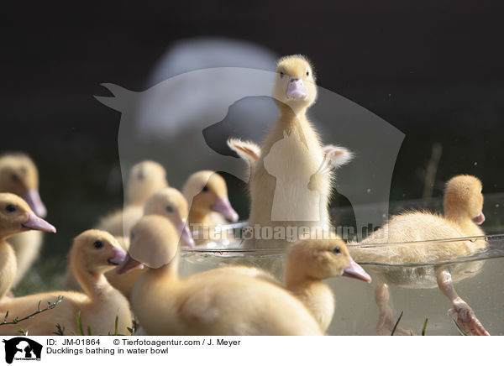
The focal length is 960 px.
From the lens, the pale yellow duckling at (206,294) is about 73.1 cm away.
